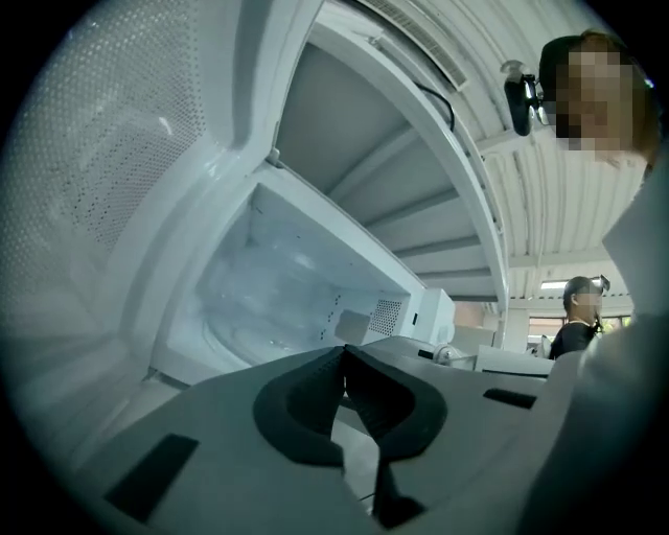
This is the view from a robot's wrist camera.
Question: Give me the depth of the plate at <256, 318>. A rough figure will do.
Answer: 34 centimeters

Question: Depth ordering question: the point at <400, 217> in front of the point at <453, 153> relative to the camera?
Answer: no

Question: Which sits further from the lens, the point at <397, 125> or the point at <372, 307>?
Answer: the point at <372, 307>

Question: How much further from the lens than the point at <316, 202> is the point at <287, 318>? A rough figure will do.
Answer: 22 centimeters

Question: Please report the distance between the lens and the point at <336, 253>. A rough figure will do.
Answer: 24 centimeters

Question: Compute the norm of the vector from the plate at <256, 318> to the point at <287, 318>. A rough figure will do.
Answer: 8 centimeters

